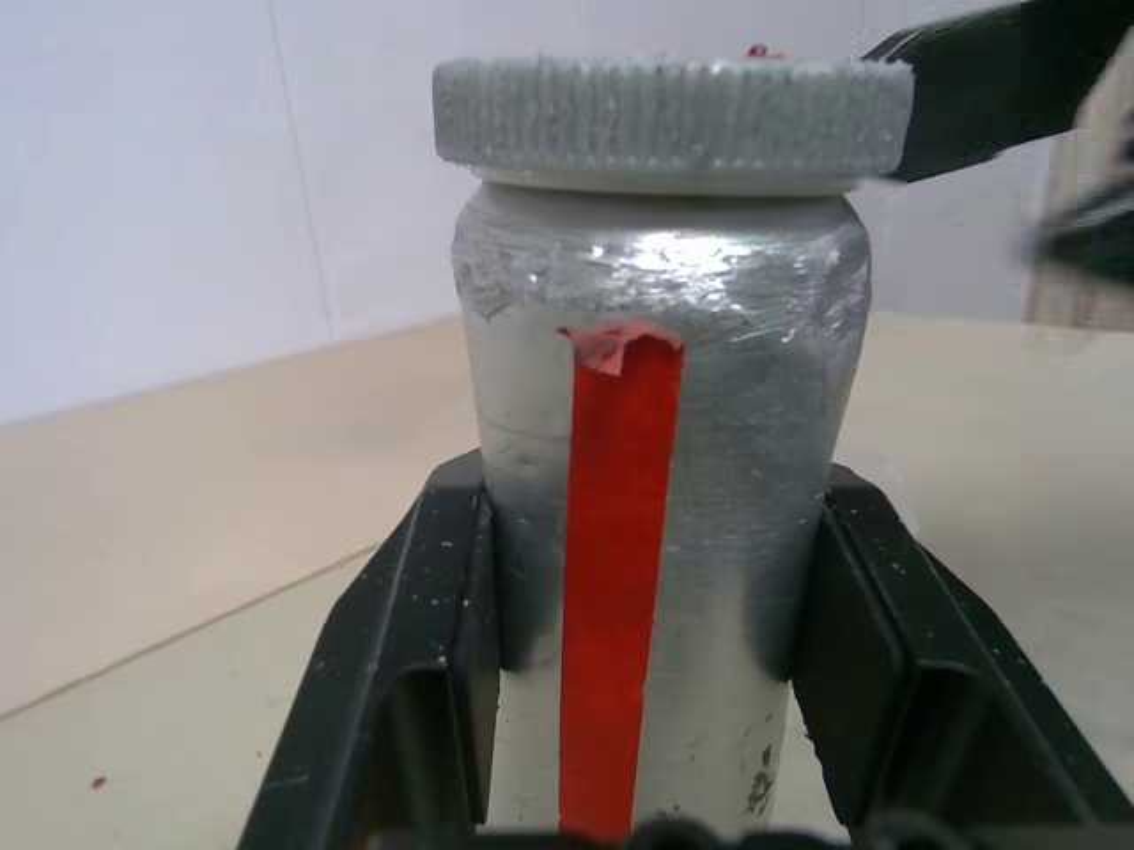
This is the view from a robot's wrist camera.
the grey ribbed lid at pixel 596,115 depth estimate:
2.2 inches
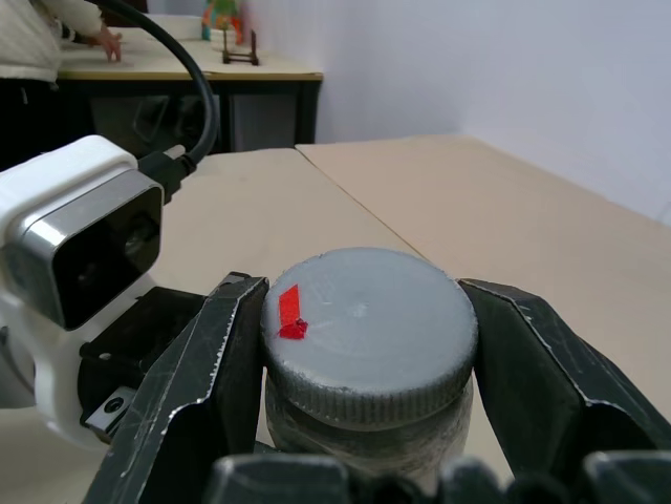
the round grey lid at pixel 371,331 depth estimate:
3.3 inches
